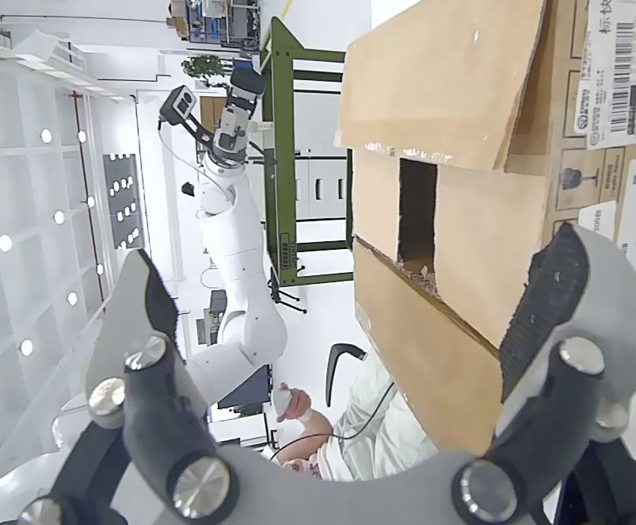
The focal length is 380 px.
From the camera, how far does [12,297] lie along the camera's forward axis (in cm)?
511.9

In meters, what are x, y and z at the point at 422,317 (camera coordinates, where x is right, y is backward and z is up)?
(0.091, -0.333, -0.049)

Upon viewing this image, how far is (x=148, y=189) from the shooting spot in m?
6.481

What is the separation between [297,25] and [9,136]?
4.349 m

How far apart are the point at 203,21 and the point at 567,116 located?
5878 millimetres

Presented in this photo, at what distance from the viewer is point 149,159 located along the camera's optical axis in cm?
638.7

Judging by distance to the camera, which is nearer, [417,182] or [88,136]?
[417,182]

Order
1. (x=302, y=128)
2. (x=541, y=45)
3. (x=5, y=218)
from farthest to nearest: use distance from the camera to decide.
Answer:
(x=5, y=218) > (x=302, y=128) > (x=541, y=45)

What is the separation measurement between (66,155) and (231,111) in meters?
7.082

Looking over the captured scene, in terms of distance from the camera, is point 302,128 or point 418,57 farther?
point 302,128

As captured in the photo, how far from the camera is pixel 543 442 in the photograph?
0.199 feet

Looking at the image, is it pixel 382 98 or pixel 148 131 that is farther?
pixel 148 131

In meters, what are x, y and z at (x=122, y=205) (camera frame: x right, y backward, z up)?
(-3.378, -6.695, 0.990)

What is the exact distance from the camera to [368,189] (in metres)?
0.416

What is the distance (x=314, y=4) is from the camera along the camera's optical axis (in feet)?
9.627

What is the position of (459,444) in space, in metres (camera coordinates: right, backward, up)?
(0.109, -0.292, -0.143)

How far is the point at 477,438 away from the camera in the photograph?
0.268m

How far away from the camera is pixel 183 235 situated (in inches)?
253.21

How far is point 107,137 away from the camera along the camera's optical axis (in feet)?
21.439

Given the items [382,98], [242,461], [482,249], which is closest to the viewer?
[242,461]

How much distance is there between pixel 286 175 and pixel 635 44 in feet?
2.904

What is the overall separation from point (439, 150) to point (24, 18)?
6.530 m

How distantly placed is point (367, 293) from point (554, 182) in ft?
0.989
